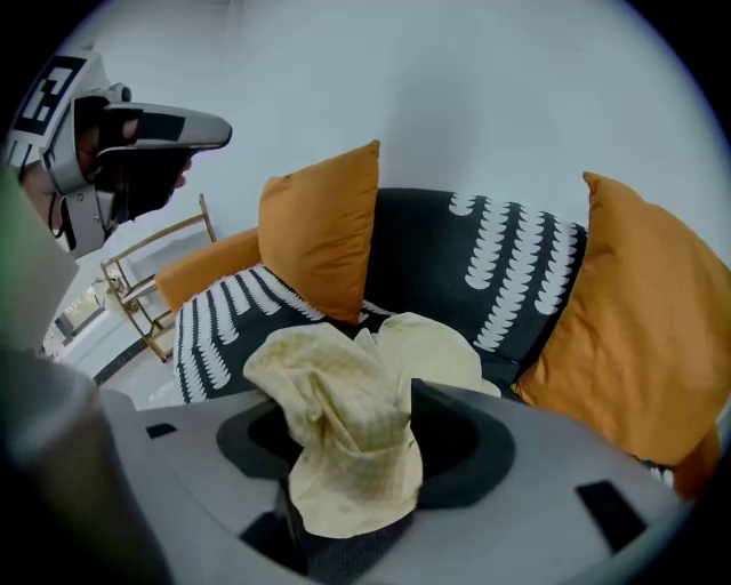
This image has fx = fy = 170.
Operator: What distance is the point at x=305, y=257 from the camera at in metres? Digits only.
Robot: 0.358
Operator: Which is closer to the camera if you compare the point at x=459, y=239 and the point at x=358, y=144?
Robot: point at x=459, y=239
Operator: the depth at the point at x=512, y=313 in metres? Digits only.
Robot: 0.238
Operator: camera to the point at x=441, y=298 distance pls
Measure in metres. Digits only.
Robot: 0.321
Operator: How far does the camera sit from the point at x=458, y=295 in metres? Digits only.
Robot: 0.297
